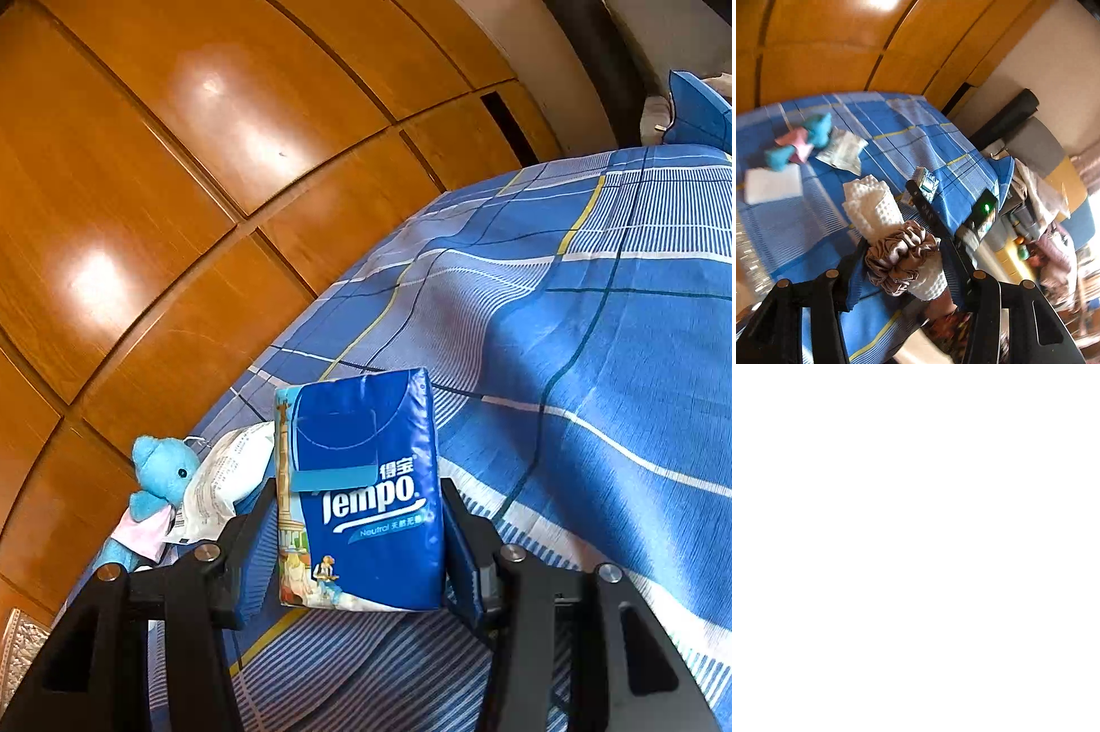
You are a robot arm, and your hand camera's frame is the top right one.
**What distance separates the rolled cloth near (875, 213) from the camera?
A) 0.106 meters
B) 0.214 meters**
A)

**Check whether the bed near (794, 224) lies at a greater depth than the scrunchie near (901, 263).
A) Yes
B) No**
A)

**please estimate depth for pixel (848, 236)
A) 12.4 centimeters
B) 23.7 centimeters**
B)

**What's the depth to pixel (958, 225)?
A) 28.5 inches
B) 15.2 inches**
B)

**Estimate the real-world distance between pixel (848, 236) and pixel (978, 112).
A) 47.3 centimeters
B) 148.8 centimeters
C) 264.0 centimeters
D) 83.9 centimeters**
B)

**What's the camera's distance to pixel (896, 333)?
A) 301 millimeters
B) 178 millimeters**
B)

